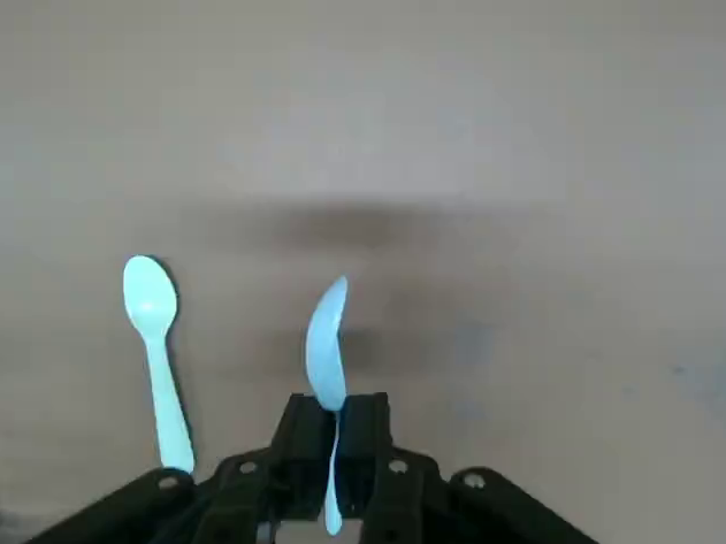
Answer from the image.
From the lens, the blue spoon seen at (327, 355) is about 13.8 centimetres away.
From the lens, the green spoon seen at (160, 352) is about 29.3 centimetres away.
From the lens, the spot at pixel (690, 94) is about 27.1 centimetres away.
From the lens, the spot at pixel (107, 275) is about 28.9 centimetres away.
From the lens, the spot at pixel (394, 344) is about 29.9 centimetres away.
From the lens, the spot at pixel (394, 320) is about 29.6 centimetres away.
